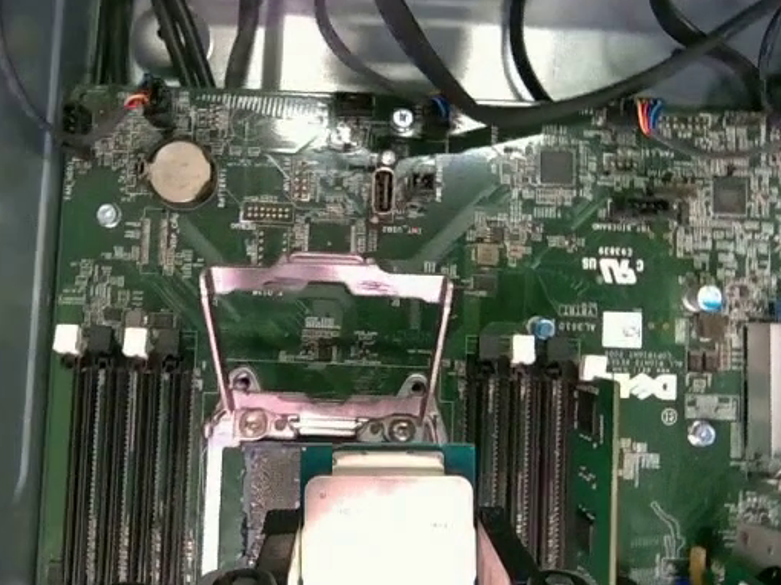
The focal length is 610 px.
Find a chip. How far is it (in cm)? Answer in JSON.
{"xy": [729, 192], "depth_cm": 20.1}
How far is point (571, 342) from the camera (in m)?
0.20
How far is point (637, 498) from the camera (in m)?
0.19
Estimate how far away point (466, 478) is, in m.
0.15
